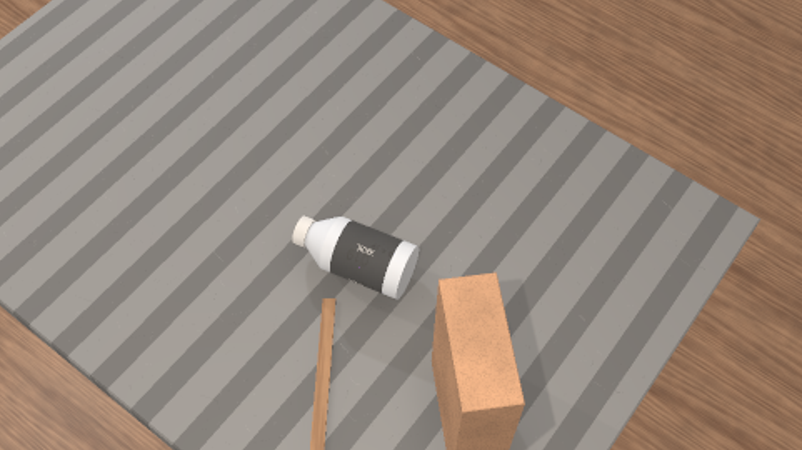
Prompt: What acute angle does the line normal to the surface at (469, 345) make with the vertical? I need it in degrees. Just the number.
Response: 0

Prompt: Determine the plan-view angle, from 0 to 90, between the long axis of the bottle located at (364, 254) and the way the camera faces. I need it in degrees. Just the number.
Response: 67

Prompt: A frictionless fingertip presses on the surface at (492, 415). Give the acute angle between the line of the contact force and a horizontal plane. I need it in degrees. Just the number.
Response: 1

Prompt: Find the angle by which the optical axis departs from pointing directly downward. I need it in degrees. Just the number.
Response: 30

